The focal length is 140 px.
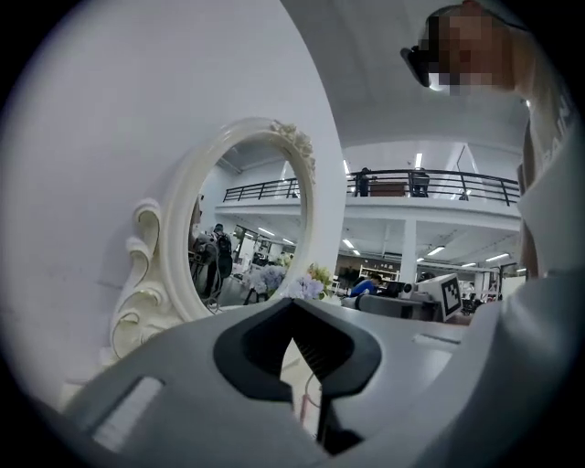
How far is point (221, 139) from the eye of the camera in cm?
24.1

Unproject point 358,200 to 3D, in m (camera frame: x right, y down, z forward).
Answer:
(1.485, -0.705, 2.940)

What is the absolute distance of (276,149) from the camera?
42.6 cm

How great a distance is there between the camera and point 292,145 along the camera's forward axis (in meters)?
0.438

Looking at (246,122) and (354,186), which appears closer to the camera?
(246,122)

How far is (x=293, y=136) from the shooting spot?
418 millimetres

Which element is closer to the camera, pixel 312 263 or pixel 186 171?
pixel 186 171

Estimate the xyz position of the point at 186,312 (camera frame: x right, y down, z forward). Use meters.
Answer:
(-0.209, 0.158, 0.206)

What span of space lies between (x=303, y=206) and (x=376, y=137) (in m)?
4.382

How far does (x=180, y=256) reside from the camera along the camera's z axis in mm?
205

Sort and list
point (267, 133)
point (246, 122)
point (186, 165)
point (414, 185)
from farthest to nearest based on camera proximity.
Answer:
point (414, 185), point (267, 133), point (246, 122), point (186, 165)

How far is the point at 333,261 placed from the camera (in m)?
1.021

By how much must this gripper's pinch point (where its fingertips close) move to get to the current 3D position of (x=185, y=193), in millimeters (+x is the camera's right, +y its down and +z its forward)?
(-201, -122, 95)

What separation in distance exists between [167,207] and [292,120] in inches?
21.78

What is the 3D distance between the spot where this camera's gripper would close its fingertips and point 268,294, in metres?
0.447

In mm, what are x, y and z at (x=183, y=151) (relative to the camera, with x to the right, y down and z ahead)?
(-219, -160, 208)

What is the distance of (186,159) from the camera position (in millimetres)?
203

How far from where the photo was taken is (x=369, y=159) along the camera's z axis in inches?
163.11

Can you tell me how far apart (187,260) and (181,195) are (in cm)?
12.1

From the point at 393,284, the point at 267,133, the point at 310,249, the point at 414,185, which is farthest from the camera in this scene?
the point at 414,185

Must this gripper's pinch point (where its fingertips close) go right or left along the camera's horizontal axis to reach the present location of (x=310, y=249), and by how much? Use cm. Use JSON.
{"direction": "right", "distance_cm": 6.6}

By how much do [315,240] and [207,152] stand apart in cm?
55.0

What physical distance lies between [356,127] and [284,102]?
161.52 inches

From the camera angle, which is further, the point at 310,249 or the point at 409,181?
the point at 409,181

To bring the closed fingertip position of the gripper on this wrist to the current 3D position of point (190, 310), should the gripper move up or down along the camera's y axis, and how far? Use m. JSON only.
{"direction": "down", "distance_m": 0.103}

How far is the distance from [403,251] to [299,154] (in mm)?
2819

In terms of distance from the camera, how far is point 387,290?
130.3 cm
